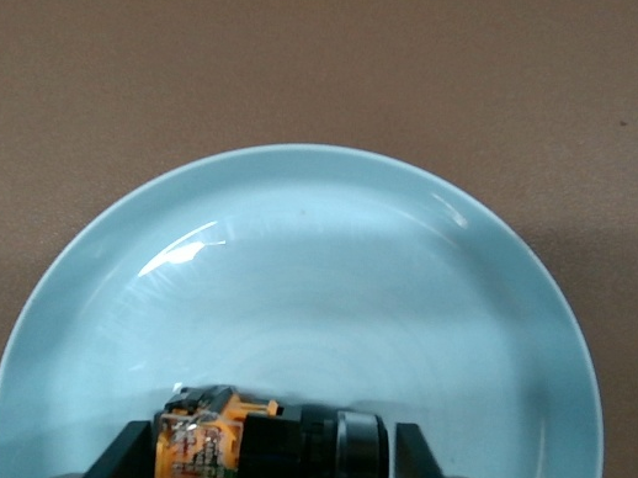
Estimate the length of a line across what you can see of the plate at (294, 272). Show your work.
True size ~ 16.9 cm
Opposite edges: (15, 325), (580, 332)
Apparent size = sqrt((580 - 15)**2 + (332 - 325)**2) = 565 px
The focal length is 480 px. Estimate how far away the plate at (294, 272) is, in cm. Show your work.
Distance from the camera = focal length * true size / apparent size = 480 * 16.9 / 565 = 14.4 cm
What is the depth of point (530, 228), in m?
0.163
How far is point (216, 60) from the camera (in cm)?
15.7
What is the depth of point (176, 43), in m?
0.157
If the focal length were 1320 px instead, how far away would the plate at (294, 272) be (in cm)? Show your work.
Distance from the camera = focal length * true size / apparent size = 1320 * 16.9 / 565 = 39.5 cm
